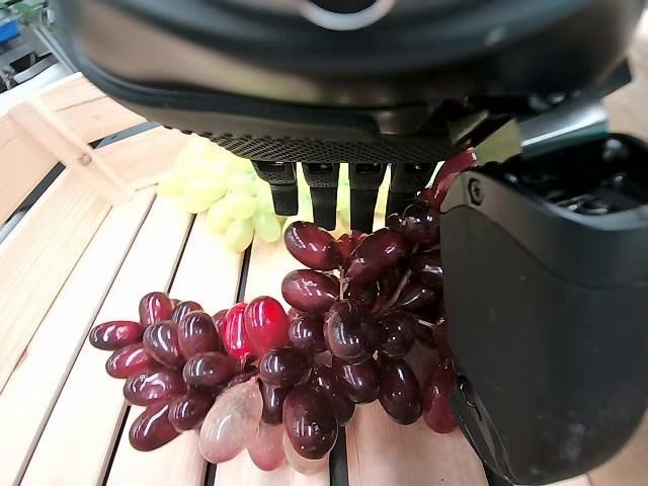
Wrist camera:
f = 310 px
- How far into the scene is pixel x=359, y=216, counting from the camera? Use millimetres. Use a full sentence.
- Relative to the camera, pixel x=359, y=216 sits at a depth of 148 millimetres.
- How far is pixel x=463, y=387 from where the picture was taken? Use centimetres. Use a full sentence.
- The camera sees pixel x=463, y=387 at a depth of 10.1 centimetres.
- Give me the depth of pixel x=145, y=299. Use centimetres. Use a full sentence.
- Measured from the camera, pixel x=145, y=299 is 18.5 centimetres away.
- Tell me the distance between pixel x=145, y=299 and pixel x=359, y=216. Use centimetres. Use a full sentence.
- Measured point to point, pixel x=145, y=299 and pixel x=359, y=216 are 13.8 centimetres apart.
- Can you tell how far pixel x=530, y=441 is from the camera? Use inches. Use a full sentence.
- From the viewpoint of this photo, pixel x=530, y=441 is 2.9 inches away.
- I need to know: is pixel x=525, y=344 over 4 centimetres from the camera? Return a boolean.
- true
